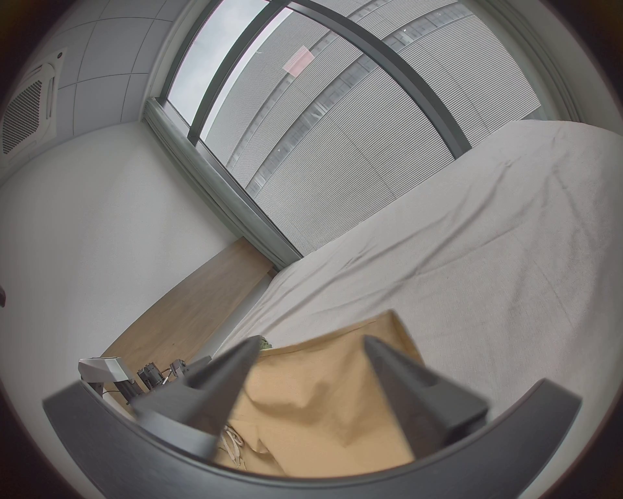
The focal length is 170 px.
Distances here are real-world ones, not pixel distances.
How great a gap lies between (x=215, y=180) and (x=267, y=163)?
0.458 meters

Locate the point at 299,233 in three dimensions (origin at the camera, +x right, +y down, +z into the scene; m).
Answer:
(-0.099, -0.134, 1.387)

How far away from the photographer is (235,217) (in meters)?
1.329

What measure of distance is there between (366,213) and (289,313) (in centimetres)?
82.6

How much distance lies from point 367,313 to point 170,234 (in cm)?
143.4

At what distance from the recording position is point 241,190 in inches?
54.37

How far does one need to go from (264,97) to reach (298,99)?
27.8 centimetres

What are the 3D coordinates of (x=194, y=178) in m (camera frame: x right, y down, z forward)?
(-1.052, -0.644, 1.269)

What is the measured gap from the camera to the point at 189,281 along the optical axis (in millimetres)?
980

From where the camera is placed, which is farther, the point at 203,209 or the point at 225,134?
the point at 203,209

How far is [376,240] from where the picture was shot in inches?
24.15

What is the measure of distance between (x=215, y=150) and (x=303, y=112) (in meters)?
0.923

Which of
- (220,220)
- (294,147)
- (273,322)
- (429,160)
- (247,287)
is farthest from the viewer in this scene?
(220,220)

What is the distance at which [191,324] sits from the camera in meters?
0.856

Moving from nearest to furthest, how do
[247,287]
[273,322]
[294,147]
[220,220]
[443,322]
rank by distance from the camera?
1. [443,322]
2. [273,322]
3. [294,147]
4. [247,287]
5. [220,220]

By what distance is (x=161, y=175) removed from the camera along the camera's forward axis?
3.838 ft

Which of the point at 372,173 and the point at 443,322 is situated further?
the point at 372,173

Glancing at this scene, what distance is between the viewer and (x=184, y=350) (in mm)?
747

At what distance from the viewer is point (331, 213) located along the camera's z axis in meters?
1.202

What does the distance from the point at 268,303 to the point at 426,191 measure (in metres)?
0.980

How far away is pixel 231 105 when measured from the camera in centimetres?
102.8

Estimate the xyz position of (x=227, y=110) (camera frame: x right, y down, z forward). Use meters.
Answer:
(-0.693, -1.156, 1.063)

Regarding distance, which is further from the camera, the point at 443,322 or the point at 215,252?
the point at 215,252
